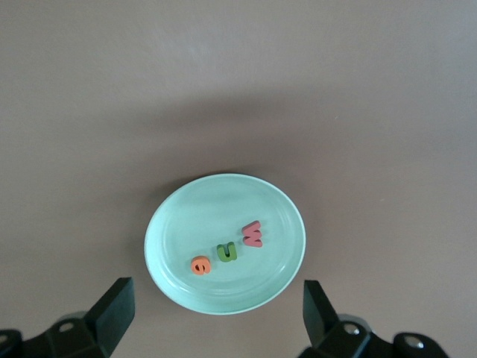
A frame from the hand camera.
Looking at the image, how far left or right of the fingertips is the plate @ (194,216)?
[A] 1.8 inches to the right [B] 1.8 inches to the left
B
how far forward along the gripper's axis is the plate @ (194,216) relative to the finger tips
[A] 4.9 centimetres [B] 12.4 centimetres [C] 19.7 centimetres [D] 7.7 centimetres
C
